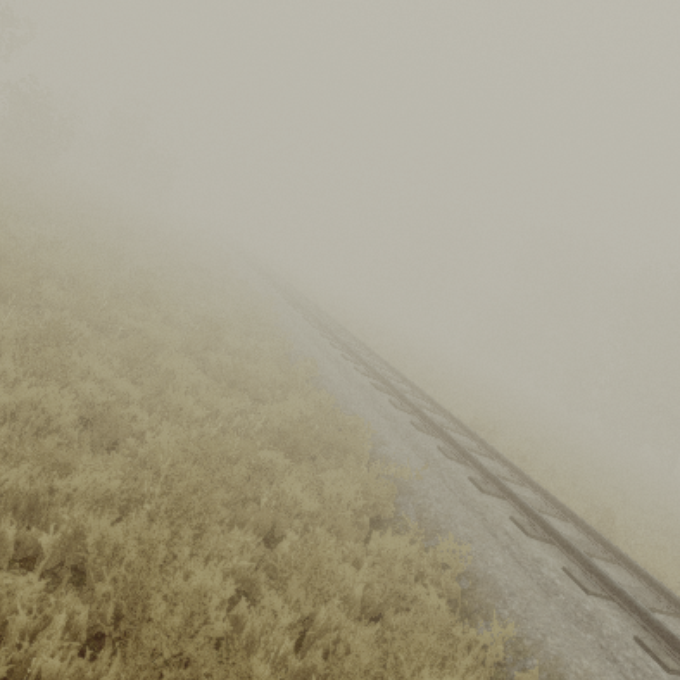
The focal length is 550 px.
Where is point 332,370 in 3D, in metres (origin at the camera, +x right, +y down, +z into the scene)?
(-0.11, 0.73, 13.92)

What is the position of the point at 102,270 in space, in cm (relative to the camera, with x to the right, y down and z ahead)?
(-505, -156, 1284)

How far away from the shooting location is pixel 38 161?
29930 mm

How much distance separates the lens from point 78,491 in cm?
466

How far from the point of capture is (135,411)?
6.63 m

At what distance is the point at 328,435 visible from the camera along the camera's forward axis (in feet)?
27.7

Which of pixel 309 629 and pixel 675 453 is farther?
pixel 675 453

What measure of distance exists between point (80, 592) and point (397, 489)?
4690mm

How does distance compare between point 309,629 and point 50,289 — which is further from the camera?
point 50,289

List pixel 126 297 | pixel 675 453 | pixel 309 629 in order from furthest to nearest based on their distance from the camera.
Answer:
pixel 675 453, pixel 126 297, pixel 309 629

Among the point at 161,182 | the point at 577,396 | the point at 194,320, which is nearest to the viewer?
the point at 194,320

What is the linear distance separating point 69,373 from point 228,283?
47.4 ft

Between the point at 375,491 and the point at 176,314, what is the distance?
247 inches

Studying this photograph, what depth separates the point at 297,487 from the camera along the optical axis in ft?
19.8

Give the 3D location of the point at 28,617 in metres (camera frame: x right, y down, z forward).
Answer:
(-1.74, 1.57, 3.53)

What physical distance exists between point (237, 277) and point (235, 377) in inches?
656

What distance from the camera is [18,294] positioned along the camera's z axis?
8.46m

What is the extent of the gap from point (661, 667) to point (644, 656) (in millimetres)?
182

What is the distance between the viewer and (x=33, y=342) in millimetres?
6876

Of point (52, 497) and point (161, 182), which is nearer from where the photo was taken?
point (52, 497)
